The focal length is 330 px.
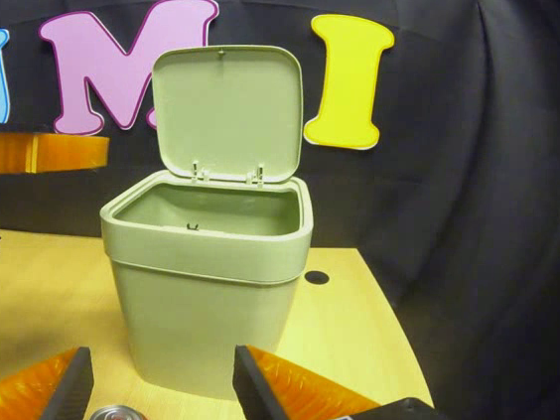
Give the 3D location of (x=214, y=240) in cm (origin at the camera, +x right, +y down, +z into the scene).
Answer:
(-5.1, 2.8, 24.7)

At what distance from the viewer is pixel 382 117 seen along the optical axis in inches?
22.65

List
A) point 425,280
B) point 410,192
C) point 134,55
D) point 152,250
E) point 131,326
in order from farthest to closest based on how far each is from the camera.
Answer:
point 425,280, point 410,192, point 134,55, point 131,326, point 152,250

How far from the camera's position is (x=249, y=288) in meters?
0.26

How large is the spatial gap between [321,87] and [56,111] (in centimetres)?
51.4

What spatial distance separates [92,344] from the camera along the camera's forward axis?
399mm

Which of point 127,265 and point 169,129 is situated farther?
point 169,129

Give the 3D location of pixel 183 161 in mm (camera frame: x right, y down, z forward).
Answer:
(-129, -76, 412)

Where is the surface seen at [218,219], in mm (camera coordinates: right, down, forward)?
(-88, 16, 452)

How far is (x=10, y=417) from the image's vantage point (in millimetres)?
51

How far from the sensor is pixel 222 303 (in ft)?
0.89

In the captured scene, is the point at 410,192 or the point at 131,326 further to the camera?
the point at 410,192

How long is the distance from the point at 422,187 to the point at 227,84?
50.5 centimetres

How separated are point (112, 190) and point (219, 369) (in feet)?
1.62

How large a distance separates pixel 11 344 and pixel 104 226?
37.0 cm

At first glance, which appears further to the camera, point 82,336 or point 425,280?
point 425,280

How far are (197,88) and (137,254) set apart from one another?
24.6cm

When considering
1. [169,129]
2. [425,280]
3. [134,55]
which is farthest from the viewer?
[425,280]

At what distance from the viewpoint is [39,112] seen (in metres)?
0.47

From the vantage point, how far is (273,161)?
1.324ft

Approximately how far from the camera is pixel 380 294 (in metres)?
0.61

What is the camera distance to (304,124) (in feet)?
1.87

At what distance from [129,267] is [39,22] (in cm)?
57.3
